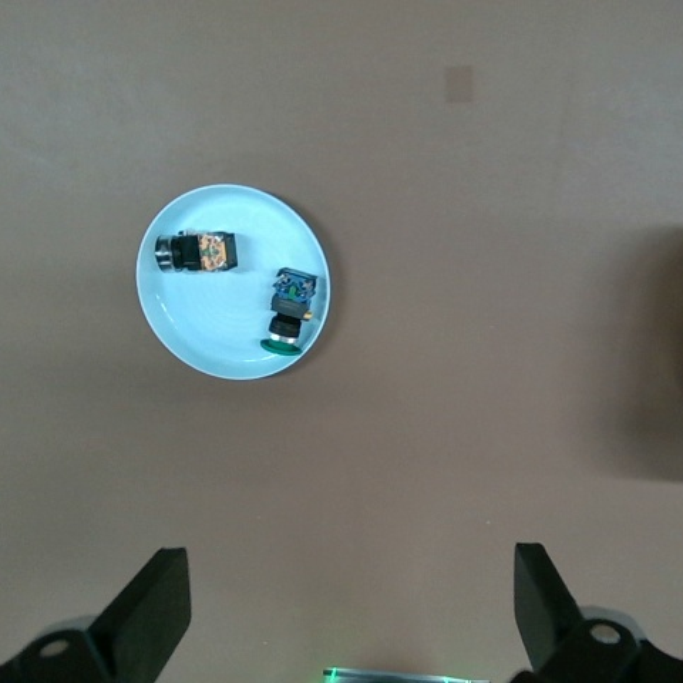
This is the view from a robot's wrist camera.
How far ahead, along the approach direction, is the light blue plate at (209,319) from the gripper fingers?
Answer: roughly 15.2 inches
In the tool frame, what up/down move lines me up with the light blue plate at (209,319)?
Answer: 2.2 inches up
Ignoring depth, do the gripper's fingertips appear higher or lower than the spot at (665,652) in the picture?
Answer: higher
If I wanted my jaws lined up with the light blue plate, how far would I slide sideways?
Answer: 6.6 inches to the left
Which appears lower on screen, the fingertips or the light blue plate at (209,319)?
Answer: the fingertips
